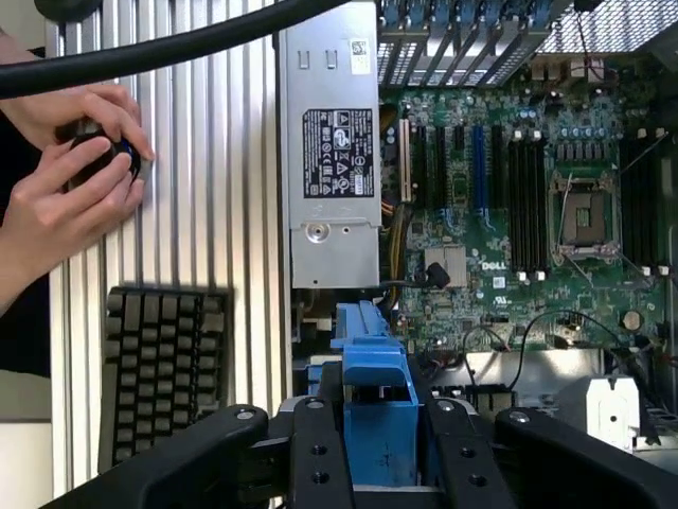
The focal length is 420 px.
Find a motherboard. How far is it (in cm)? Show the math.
Pixel: (537, 212)
Edges: (522, 83), (526, 324)
Apparent span = sqrt((526 - 522)**2 + (324 - 83)**2) = 241 px
True span ~ 26.5 cm
Depth = focal length * true span / apparent span = 420 * 26.5 / 241 = 46.2 cm
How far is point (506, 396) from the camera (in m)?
0.376
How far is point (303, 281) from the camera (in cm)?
30.0
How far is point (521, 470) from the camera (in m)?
0.099
